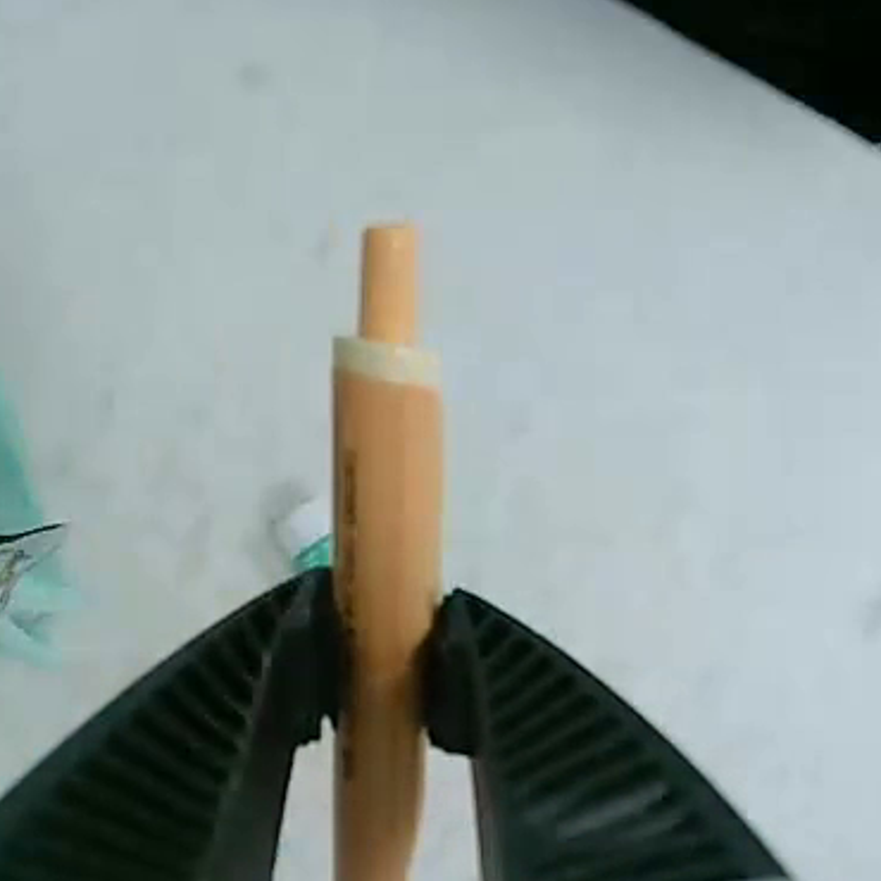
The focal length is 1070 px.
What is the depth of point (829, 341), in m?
0.493
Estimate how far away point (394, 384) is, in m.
0.128
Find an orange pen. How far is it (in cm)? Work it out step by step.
Position in the image: (384, 582)
Endpoints: (341, 615), (434, 615)
Size in the image = 434 - 341 = 93 px
Physical size ≈ 1.2 cm
Depth = focal length * physical size / size in the image = 1070 * 1.2 / 93 = 13.8 cm
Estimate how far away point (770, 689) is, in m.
0.432
